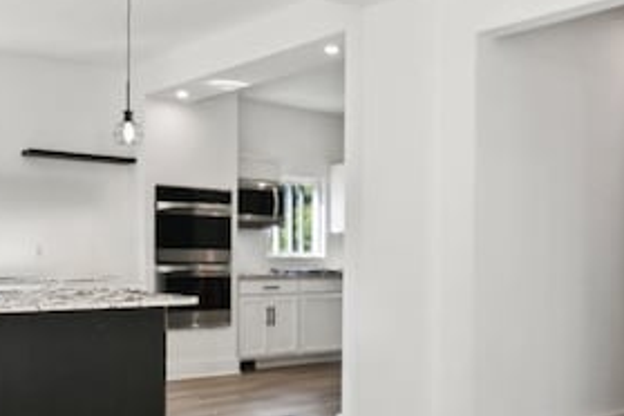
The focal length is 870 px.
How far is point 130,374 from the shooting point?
405 centimetres

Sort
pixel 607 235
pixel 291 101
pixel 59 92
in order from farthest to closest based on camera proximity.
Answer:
pixel 291 101
pixel 59 92
pixel 607 235

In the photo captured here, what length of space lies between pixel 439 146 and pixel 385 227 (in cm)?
52

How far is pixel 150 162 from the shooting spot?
720 cm

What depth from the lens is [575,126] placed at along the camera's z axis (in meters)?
4.96

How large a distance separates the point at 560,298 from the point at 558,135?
2.93 ft

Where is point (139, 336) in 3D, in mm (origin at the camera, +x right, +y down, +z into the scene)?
(-825, 613, 4100)

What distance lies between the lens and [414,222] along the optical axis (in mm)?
4529

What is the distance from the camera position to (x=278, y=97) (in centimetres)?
828

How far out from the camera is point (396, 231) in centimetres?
463

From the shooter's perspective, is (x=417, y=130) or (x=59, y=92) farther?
(x=59, y=92)

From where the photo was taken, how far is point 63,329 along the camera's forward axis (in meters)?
3.82

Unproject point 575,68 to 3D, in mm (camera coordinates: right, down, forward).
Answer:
(1466, -783, 4946)

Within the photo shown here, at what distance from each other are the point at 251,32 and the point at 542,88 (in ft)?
6.95

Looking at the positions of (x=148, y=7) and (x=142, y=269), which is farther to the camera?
(x=142, y=269)

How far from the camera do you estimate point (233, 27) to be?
19.9ft

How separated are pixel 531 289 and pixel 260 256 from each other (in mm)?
4202

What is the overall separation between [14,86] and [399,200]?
11.8 feet

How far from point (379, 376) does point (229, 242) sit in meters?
3.17

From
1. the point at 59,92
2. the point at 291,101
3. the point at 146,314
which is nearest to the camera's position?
the point at 146,314

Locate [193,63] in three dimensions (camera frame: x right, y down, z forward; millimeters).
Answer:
(-906, -1098, 6530)

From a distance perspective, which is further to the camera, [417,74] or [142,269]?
[142,269]

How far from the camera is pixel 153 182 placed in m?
7.22
